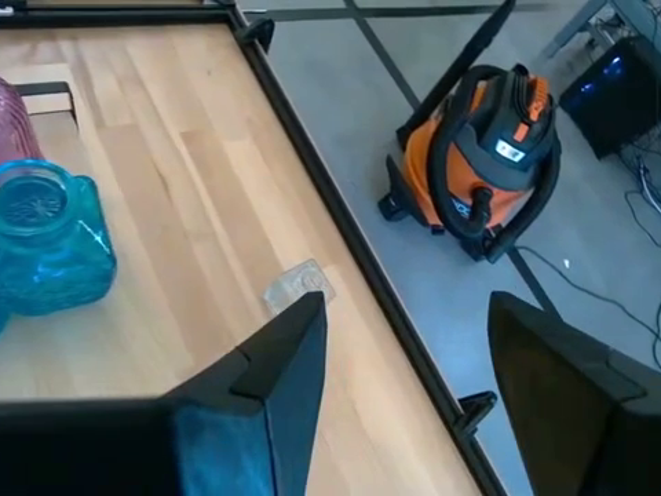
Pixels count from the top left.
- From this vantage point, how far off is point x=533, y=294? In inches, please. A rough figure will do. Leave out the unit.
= 78
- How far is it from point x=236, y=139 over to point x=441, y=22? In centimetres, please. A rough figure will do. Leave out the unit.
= 248
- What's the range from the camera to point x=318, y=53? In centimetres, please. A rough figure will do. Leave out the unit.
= 212
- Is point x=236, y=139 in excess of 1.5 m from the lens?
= No.
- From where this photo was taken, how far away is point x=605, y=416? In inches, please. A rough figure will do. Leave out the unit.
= 2
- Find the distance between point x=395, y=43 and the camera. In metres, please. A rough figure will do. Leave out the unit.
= 2.39
